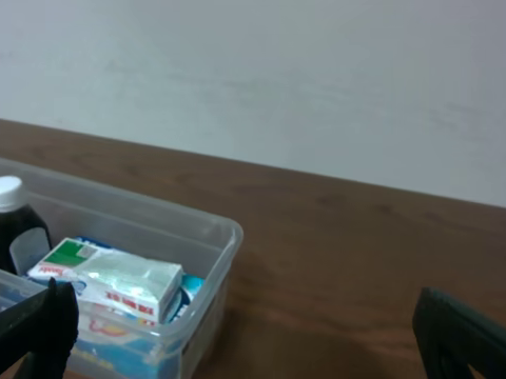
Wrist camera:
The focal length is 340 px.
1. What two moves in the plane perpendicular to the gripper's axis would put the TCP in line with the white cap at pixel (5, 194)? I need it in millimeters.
left 203; down 53
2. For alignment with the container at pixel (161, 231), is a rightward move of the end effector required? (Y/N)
N
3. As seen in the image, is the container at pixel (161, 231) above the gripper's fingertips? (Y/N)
Y
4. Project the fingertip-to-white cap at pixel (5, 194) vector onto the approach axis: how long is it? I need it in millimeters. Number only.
186
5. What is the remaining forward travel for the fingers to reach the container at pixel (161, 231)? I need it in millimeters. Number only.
215
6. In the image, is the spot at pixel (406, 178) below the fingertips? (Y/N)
N
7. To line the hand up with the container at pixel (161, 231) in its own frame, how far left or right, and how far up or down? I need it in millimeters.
left 83; down 107
